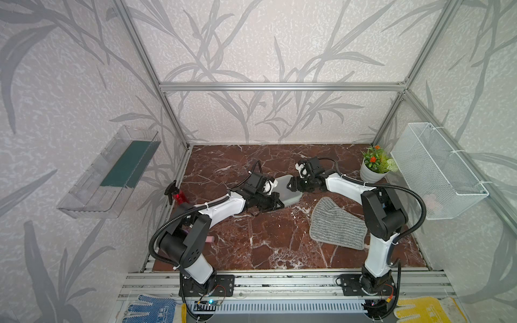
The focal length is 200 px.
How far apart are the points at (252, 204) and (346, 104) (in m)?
0.743
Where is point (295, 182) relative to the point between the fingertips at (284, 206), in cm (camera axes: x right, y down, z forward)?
5.1, -10.3, 0.3
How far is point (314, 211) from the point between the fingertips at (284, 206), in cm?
17.7
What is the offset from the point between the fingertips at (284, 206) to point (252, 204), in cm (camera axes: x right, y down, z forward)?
-12.2, -4.2, -16.1
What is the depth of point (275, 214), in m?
0.940
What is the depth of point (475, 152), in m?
0.661
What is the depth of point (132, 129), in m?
0.782
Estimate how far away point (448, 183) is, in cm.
61.9
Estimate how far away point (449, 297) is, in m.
0.722
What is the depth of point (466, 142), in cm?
69.4
